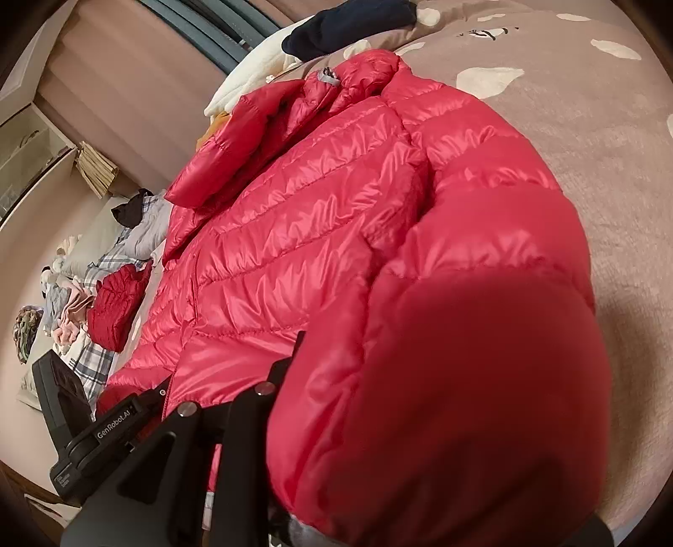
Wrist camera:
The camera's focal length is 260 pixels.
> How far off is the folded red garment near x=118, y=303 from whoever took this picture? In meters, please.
0.602 m
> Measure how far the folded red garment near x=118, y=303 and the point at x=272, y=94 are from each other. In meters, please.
0.781 m
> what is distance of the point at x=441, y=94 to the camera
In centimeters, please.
12.3 cm
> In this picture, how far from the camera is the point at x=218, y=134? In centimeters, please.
20.6 cm
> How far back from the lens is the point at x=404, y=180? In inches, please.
3.9 in
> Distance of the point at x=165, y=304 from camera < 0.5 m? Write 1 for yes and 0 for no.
1
